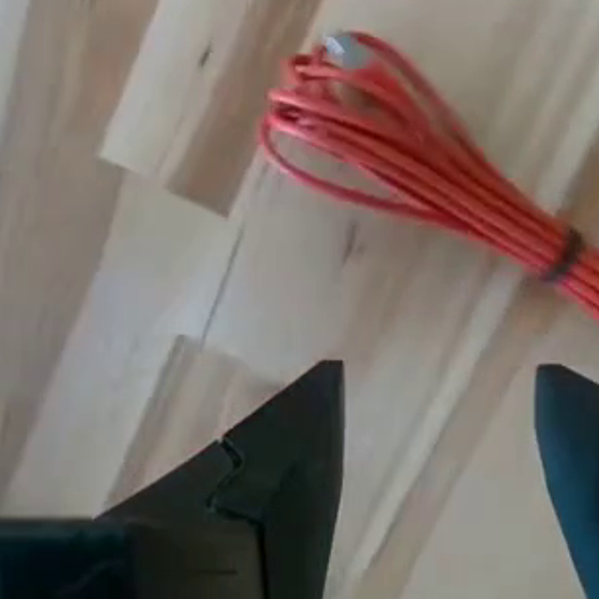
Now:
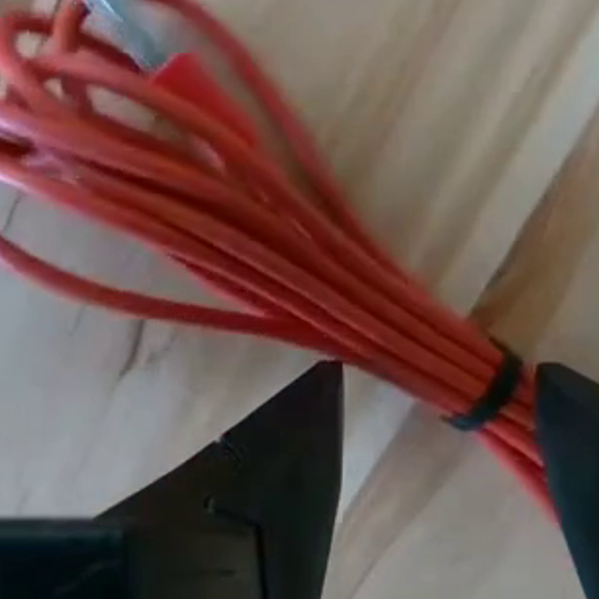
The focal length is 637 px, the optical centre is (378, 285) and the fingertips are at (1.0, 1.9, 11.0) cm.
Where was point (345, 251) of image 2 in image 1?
[473, 161]
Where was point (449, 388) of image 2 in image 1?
[537, 254]
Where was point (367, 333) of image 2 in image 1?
[486, 219]
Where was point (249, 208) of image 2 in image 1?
[418, 139]
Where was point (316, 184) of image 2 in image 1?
[452, 128]
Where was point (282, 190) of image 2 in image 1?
[431, 133]
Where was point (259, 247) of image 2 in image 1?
[424, 161]
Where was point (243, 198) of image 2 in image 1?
[410, 138]
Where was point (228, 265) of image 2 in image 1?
[407, 173]
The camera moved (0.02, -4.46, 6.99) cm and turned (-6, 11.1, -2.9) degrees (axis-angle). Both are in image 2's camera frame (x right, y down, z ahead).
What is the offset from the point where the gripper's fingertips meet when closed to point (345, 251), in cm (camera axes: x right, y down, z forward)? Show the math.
Same point in image 1: (473, 161)
Lens distortion: small
With the camera's turn undone = (473, 161) rotated by (6, -11.1, 2.9) degrees = (358, 94)
Parallax in y = 94 - 251 = -157 px
Pixels from centre = 94 - 285 = -191 px
Depth = (focal length × move down - pixels from centre × move ahead) / parallax = (637 × (-4.46) - (-191) × 6.99) / (-157) = (-2841.02 - (-1335.09)) / (-157) = -1505.93 / (-157) = 9.6 cm
Right of the camera = (x - centre x) × depth / focal length = (345 - 378) × 9.6 / 637 = -0.5 cm
Down from the camera = (y - centre y) × depth / focal length = (251 - 285) × 9.6 / 637 = -0.5 cm
Offset = (right, down, depth) - fingertips = (-0.5, -0.5, 9.6) - (1.0, 1.9, 11.0) = (-1.5, -2.4, -1.4) cm
Is that point where the fingertips would close? no
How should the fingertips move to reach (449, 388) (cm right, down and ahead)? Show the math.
Same point in image 1: (537, 254)
Lens distortion: small
With the camera's turn undone = (537, 254) rotated by (6, -11.1, 2.9) degrees = (414, 193)
Parallax in y = 193 - 388 = -195 px
Pixels from centre = 193 - 285 = -92 px
Depth = (focal length × move down - pixels from centre × move ahead) / parallax = (637 × (-4.46) - (-92) × 6.99) / (-195) = (-2841.02 - (-643.08)) / (-195) = -2197.94 / (-195) = 11.3 cm
Right of the camera = (x - centre x) × depth / focal length = (449 - 378) × 11.3 / 637 = 1.3 cm
Down from the camera = (y - centre y) × depth / focal length = (388 - 285) × 11.3 / 637 = 1.8 cm
Offset = (right, down, depth) - fingertips = (1.3, 1.8, 11.3) - (1.0, 1.9, 11.0) = (0.3, -0.1, 0.3) cm
Is that point where the fingertips would close? yes
